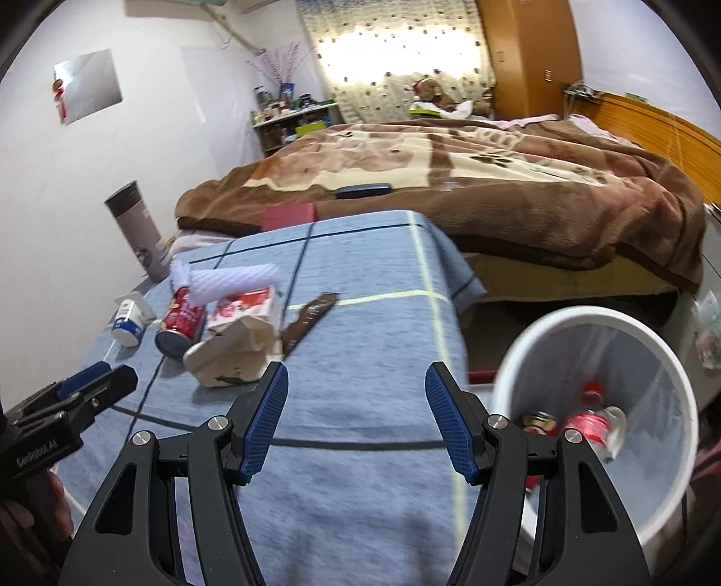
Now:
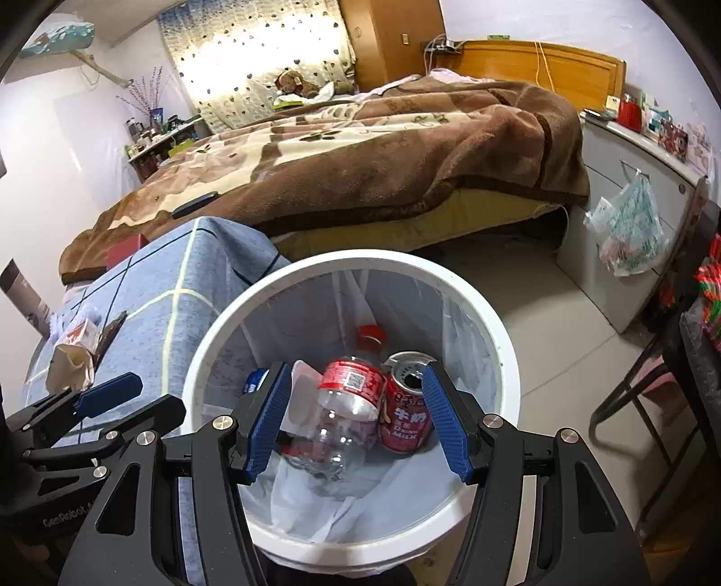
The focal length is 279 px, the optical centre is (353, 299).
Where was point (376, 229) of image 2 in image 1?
[546, 272]
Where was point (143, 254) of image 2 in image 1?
[331, 228]
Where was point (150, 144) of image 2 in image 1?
[279, 116]
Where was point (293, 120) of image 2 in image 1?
[445, 131]
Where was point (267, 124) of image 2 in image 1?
[415, 128]
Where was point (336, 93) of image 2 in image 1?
[474, 113]
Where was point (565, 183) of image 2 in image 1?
[686, 269]
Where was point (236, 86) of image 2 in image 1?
[373, 81]
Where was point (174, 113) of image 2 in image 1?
[306, 92]
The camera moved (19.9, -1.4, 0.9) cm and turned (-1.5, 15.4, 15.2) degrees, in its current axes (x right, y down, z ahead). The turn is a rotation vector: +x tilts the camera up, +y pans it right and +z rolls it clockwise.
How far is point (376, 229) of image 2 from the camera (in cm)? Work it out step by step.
In image 1: (546, 272)
Lens distortion: too large to triangulate
Estimated depth ≈ 58.3 cm
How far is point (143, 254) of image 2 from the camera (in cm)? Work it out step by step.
In image 1: (331, 228)
Lens distortion: too large to triangulate
Estimated depth ≈ 38.4 cm
